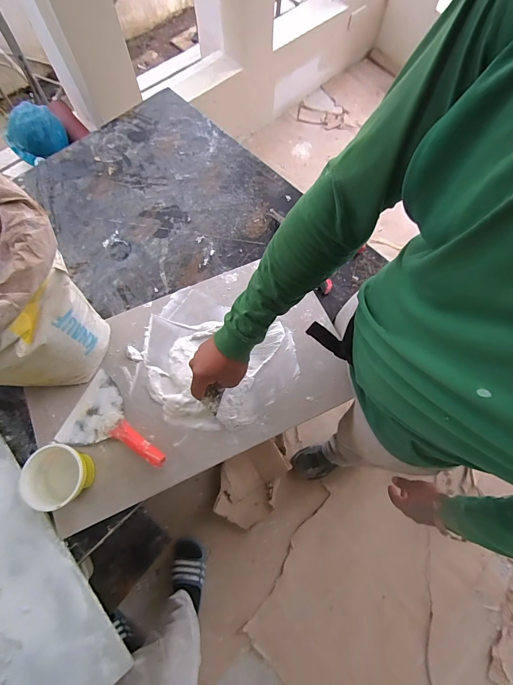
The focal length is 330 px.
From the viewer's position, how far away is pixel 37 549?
0.537 metres

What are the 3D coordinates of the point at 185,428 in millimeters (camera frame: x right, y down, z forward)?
(-130, 156, 607)

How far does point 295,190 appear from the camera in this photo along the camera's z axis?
79.2cm

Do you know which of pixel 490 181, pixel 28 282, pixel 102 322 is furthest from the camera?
pixel 102 322

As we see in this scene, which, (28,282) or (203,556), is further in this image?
(203,556)

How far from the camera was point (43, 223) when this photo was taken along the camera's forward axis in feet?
1.462

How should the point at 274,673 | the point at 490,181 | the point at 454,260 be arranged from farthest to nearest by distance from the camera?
the point at 274,673, the point at 454,260, the point at 490,181

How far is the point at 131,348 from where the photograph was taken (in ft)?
2.144

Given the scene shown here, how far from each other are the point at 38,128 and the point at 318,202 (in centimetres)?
134.7

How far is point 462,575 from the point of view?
4.070 ft

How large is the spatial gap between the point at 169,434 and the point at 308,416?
25.5 cm

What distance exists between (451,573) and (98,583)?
1234 mm

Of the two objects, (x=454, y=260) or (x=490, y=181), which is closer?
(x=490, y=181)

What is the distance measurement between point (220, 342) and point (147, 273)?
0.330 meters

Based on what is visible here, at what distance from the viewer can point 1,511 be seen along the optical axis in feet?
1.819

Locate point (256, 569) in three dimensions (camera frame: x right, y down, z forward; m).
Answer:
(0.001, 0.837, 1.227)

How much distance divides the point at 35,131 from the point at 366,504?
1863mm

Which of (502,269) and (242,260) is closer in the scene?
(502,269)

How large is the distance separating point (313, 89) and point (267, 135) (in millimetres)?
426

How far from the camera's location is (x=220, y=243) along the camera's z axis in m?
0.754

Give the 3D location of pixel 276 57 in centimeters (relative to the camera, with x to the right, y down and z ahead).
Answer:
(10.2, -143.0, 166.9)

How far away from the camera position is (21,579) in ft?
1.706

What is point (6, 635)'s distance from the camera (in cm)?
49.6
